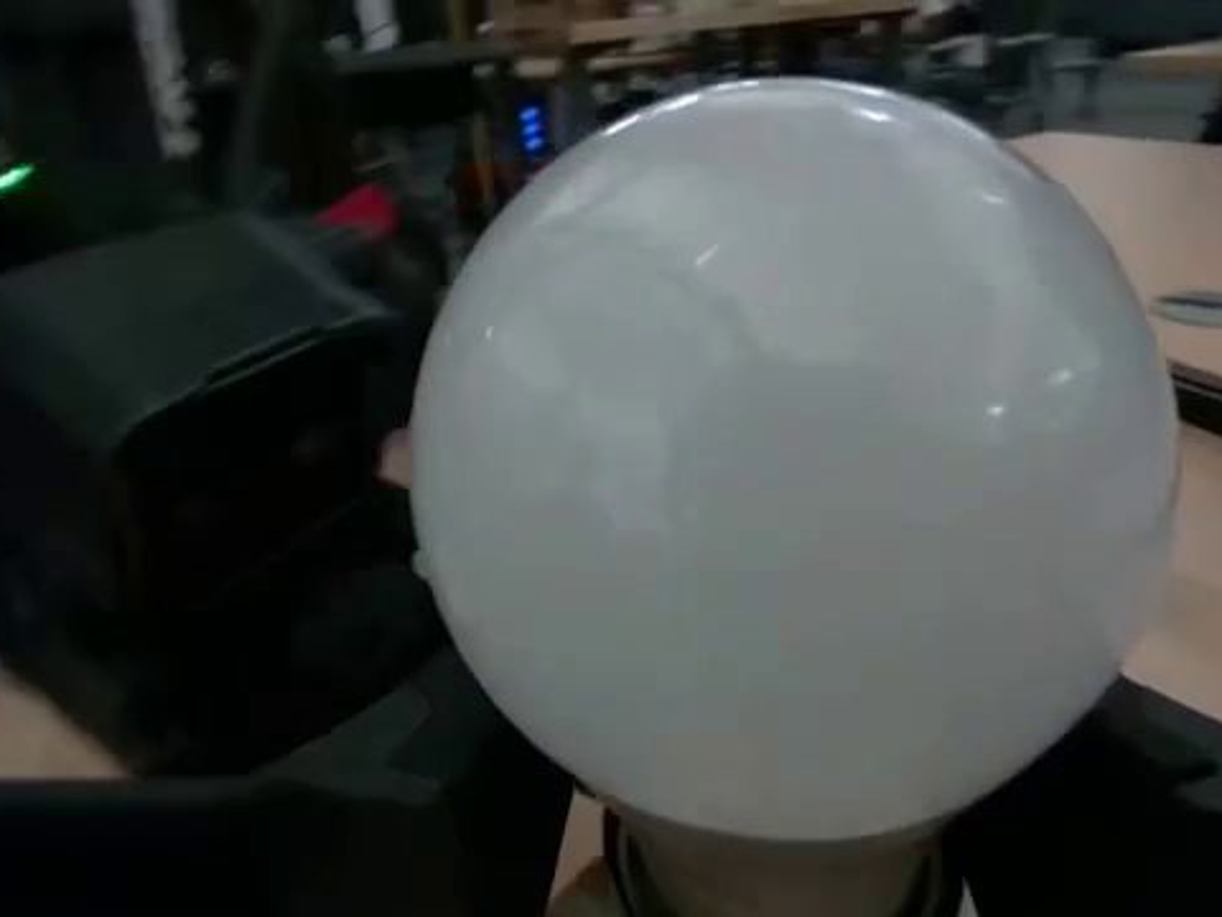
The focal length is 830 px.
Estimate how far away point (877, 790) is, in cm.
5.6
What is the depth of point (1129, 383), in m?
0.058
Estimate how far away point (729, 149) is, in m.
0.062
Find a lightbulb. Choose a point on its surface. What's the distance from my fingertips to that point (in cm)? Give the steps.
Where the fingertips would meet: pixel (743, 603), depth ≈ 10.9 cm
Lightbulb: pixel (795, 424), depth ≈ 5.4 cm
Ahead = object depth - fingertip depth = 5.4 - 10.9 = -5.5 cm
Right of the fingertips ≈ -0.2 cm
Down from the fingertips ≈ -2.1 cm
Total distance = √(ahead² + right² + down²) = √((-5.5)² + (-0.2)² + (-2.1)²) = 5.9 cm
